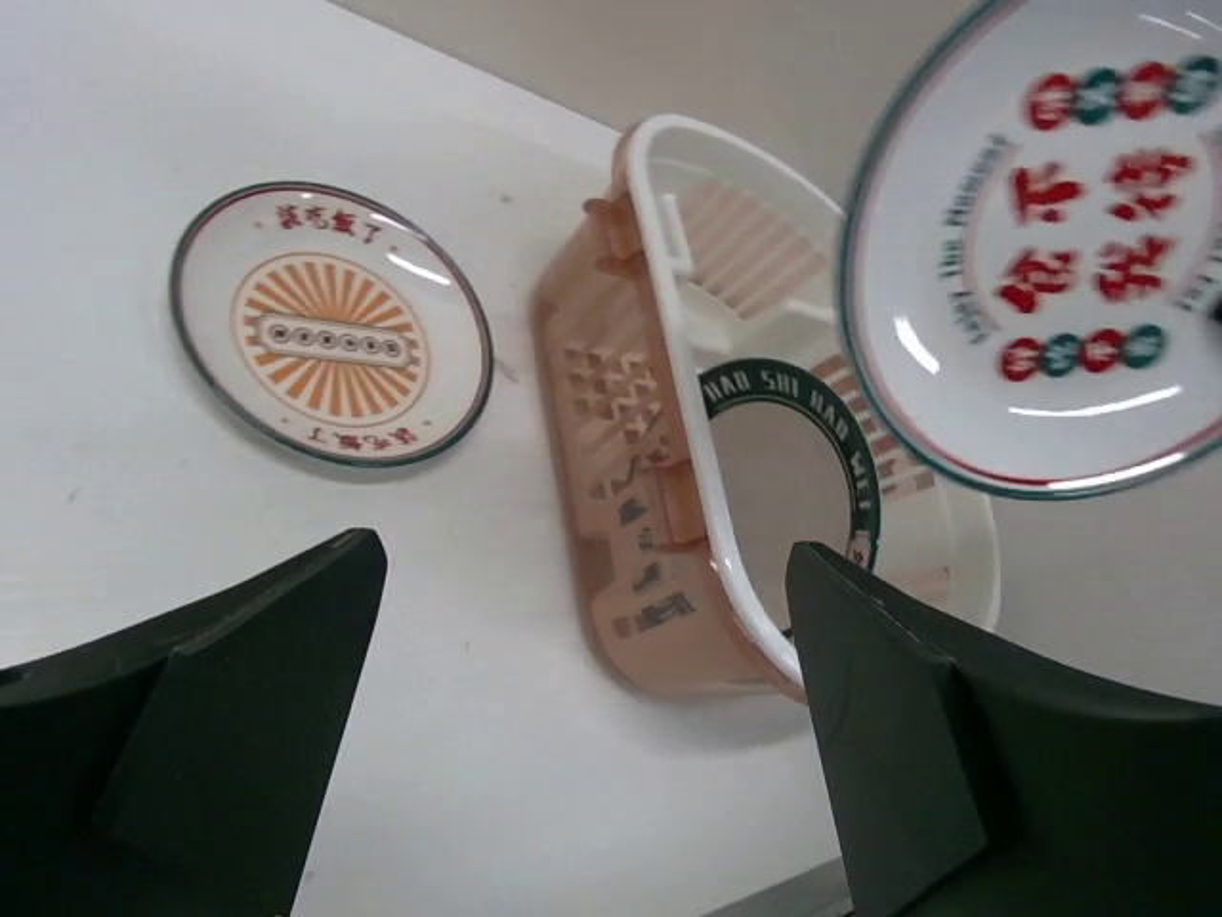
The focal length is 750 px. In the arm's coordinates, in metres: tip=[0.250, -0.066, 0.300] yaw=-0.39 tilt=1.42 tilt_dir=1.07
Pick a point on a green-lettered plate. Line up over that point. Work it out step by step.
Green-lettered plate: at (766, 488)
Spot straight below the gripper: (235, 732)
Error right in the picture ≈ 0.245 m
Error up in the picture ≈ 0.154 m
Picture right, in the arm's axes = (cos(yaw), sin(yaw)) = (cos(-0.39), sin(-0.39)) = (0.925, -0.380)
Picture up, in the arm's axes = (-sin(yaw), cos(yaw)) = (0.380, 0.925)
Move = error right · picture right + error up · picture up = 0.245 · (0.925, -0.380) + 0.154 · (0.380, 0.925) = (0.285, 0.049) m
Target = tip + move = (0.250, -0.066) + (0.285, 0.049) = (0.535, -0.017) m
Distance to move = √(0.285² + 0.049²) = 0.289 m
Lined up already (within 0.02 m)? 0.289 ≥ 0.02, so no
